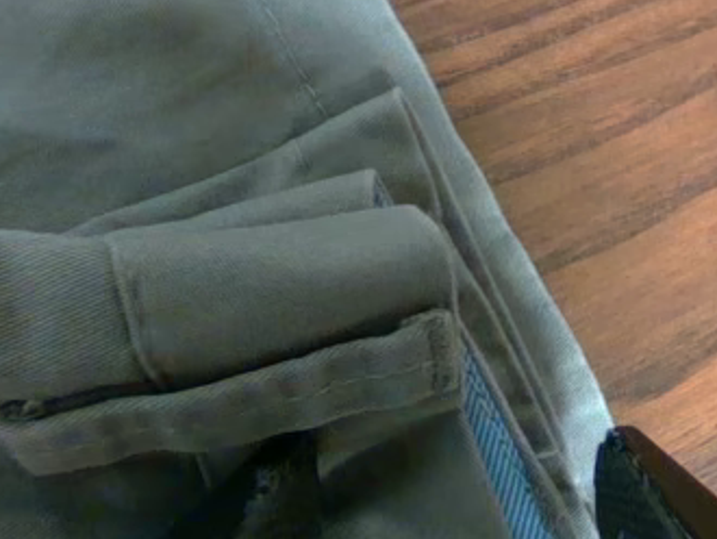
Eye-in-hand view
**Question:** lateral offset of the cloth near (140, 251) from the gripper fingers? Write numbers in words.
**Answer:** left: four centimetres

